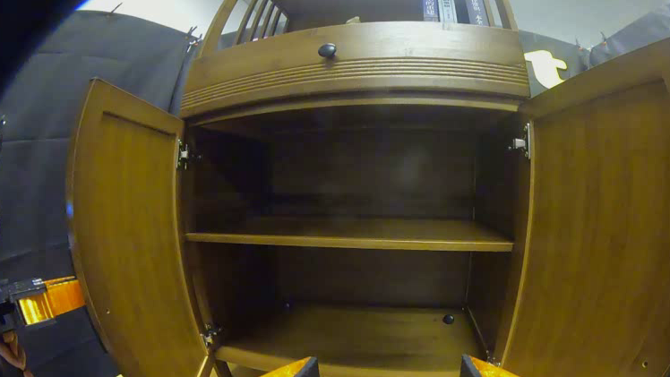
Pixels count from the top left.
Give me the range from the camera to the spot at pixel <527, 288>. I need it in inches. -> I'd estimate 11.0 in.
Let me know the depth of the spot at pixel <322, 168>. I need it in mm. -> Depth: 721 mm.
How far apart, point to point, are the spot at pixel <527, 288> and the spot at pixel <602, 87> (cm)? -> About 28.6 cm.
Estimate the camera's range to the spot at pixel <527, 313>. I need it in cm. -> 26.4 cm, roughly.
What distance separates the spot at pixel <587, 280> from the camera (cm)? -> The spot at pixel <587, 280> sits about 16.1 cm away.
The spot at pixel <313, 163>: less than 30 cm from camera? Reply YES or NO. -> NO
